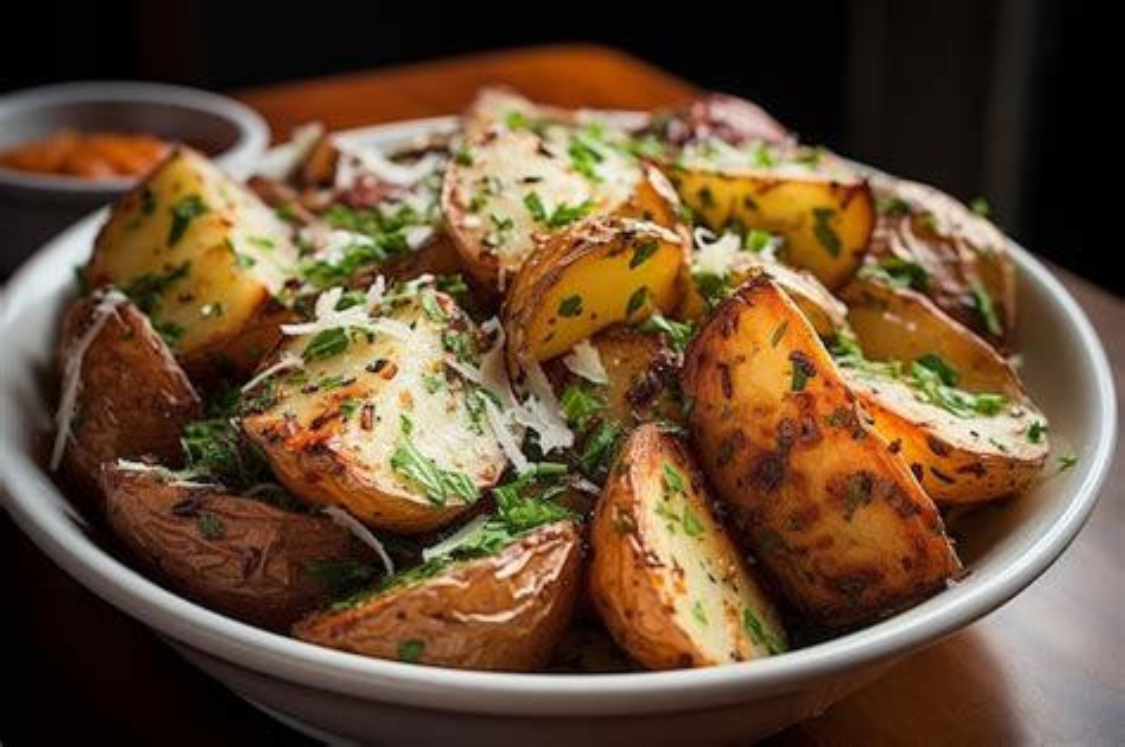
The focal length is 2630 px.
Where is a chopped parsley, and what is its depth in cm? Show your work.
Position in the image: (430, 473)
Edge pixels: (397, 447), (475, 501)
Apparent size = sqrt((475 - 397)^2 + (501 - 447)^2) = 95 px
Physical size: about 1.8 cm
Distance = focal length * physical size / apparent size = 2630 * 1.8 / 95 = 49.8 cm
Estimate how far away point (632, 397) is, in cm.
52.4
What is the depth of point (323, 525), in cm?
50.0
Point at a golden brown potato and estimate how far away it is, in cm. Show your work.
Position in the image: (808, 465)
Edge pixels: (715, 311), (893, 610)
Apparent size = sqrt((893 - 715)^2 + (610 - 311)^2) = 348 px
Physical size: about 6.6 cm
Distance = focal length * physical size / apparent size = 2630 * 6.6 / 348 = 49.9 cm
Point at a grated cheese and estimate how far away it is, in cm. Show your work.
Position in the image: (77, 373)
Edge pixels: (51, 470), (110, 290)
Apparent size = sqrt((110 - 51)^2 + (470 - 290)^2) = 189 px
Physical size: about 4.1 cm
Distance = focal length * physical size / apparent size = 2630 * 4.1 / 189 = 57.1 cm
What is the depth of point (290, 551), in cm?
50.0
